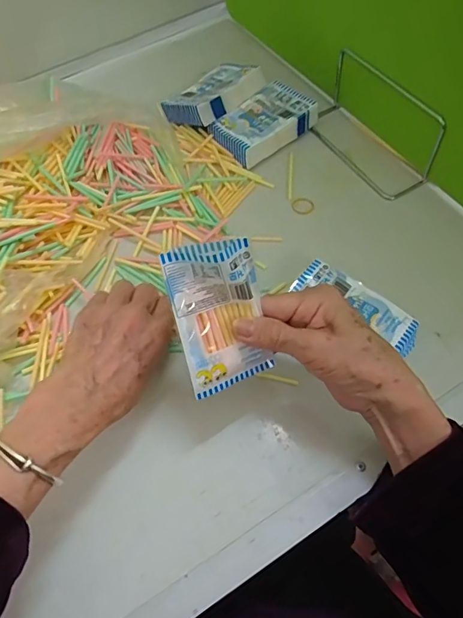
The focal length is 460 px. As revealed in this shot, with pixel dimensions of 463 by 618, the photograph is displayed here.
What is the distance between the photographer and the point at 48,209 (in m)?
0.442

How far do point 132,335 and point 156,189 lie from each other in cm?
20.7

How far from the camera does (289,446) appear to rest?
0.358 m

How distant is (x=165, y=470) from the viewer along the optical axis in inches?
13.81

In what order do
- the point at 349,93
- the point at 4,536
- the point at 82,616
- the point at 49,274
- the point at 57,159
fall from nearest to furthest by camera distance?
the point at 4,536 → the point at 82,616 → the point at 49,274 → the point at 57,159 → the point at 349,93

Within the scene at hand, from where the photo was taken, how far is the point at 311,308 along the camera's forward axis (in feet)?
0.998

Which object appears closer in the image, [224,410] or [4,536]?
[4,536]

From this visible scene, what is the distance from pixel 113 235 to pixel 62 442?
237mm

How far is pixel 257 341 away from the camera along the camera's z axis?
12.10 inches

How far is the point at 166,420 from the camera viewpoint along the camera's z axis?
14.27 inches

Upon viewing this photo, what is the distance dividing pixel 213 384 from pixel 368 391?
103mm

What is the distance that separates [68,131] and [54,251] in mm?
144

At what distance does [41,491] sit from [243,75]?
458mm

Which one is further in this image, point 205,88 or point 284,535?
point 205,88

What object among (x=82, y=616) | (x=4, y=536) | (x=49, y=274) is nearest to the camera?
(x=4, y=536)

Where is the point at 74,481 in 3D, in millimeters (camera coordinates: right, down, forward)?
(-122, 133, 355)

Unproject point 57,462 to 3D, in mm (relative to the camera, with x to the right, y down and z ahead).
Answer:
(-107, 95, 284)

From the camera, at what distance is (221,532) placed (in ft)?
1.082

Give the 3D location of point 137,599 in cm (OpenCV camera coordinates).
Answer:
(-6.5, 20.0, 31.6)

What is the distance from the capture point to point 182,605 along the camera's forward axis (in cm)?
31.0

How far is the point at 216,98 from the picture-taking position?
0.494 metres

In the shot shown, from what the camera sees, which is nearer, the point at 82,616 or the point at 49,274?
the point at 82,616

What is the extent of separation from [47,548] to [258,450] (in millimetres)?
170
